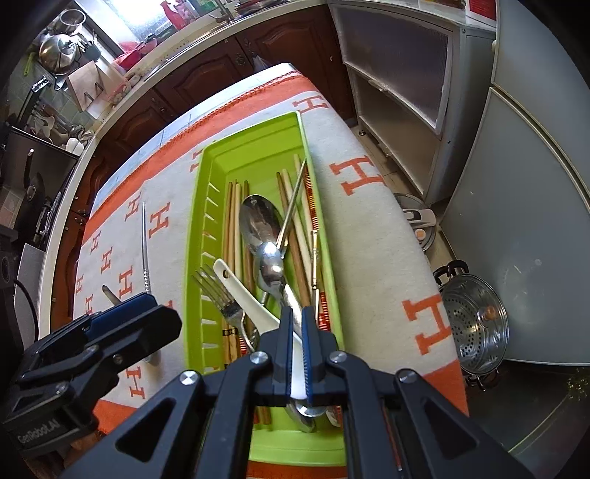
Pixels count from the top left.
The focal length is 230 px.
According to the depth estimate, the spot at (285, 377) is 7.1 centimeters from the camera.
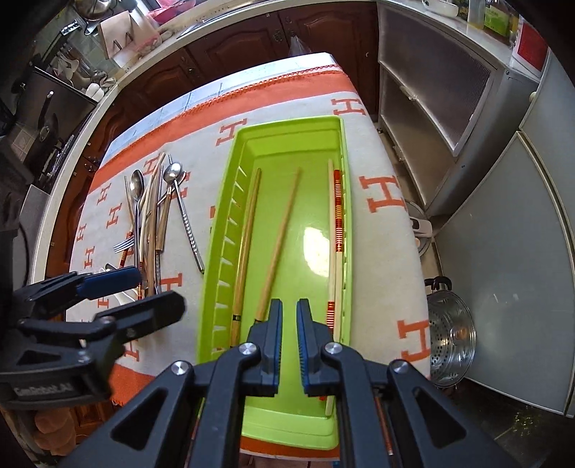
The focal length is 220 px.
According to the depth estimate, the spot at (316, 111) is 26.0 centimeters from the camera.
